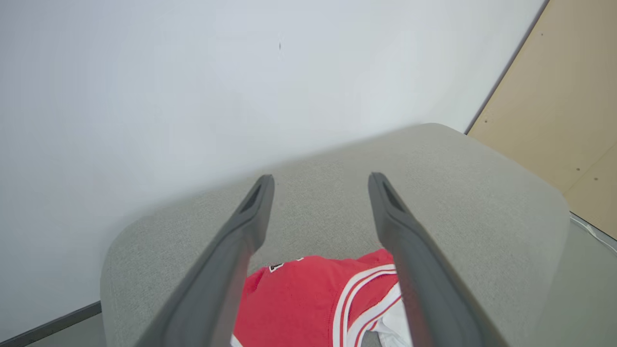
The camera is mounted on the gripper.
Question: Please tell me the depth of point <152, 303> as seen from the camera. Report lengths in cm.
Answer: 22.8

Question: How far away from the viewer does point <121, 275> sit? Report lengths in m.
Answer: 0.239

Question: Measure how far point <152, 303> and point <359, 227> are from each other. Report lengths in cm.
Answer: 25.7

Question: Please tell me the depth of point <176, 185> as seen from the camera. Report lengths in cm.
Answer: 36.3

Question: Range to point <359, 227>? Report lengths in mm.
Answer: 335

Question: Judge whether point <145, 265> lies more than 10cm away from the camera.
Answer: Yes

